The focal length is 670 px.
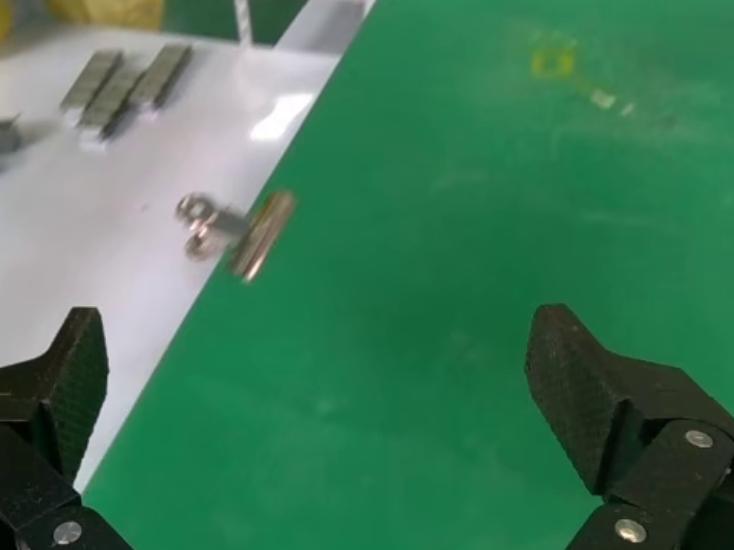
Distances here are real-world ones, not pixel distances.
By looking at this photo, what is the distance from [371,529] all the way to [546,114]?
1.055 feet

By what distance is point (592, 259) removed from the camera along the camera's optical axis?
39.9 cm

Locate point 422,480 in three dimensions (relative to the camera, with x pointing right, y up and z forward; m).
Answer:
(0.023, -0.092, 0.305)

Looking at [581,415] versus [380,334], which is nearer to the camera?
[581,415]

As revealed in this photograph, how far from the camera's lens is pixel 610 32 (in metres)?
0.560

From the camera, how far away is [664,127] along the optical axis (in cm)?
48.1

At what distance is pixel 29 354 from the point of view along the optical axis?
44.5 centimetres

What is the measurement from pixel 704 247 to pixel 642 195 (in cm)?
4.8

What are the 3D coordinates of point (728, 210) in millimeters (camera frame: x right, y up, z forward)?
(211, 38, 430)

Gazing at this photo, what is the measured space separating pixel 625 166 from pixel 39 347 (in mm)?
415

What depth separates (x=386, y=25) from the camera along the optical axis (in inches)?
22.12

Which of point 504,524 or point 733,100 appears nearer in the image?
point 504,524

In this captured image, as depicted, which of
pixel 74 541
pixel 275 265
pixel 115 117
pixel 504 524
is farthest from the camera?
pixel 115 117

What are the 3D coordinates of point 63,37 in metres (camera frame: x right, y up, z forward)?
(-0.348, 0.274, 0.723)

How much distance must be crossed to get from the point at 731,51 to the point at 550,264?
0.912 ft

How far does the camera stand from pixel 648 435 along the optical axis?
0.121 metres

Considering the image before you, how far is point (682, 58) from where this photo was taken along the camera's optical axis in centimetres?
53.8

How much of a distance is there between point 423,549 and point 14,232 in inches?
16.72

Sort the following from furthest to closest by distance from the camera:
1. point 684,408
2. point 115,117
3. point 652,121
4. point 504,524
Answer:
point 115,117 → point 652,121 → point 504,524 → point 684,408

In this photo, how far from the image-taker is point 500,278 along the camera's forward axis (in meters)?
0.386

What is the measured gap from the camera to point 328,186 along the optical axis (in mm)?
429

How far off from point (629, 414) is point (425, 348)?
227 millimetres

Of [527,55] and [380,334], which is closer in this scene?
[380,334]
